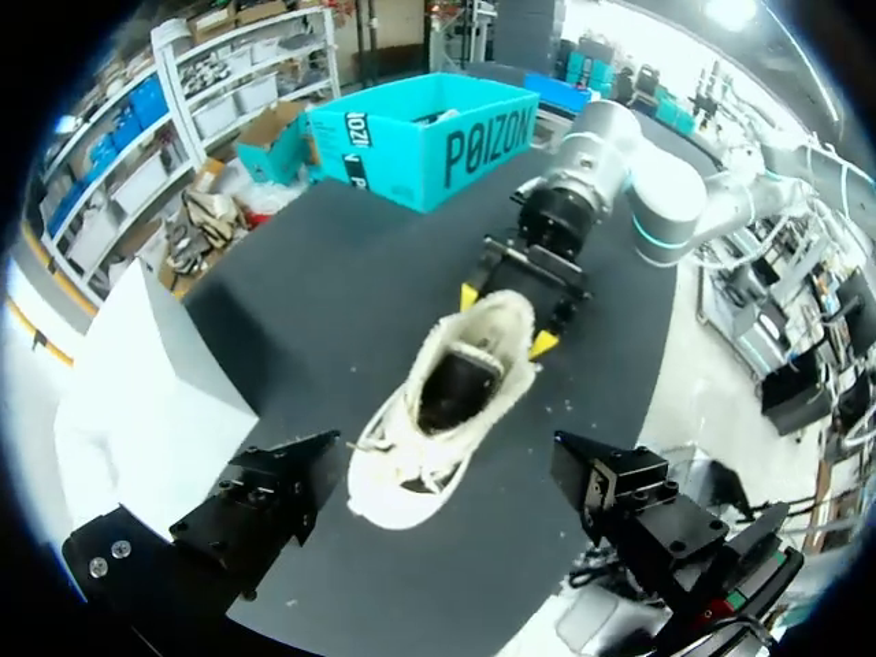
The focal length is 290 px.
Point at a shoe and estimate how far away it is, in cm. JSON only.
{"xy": [472, 370], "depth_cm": 23.2}
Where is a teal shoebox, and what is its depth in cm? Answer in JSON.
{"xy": [412, 140], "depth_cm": 31.9}
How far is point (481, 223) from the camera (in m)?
0.43
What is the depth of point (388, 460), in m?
0.21
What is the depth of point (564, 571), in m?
0.21
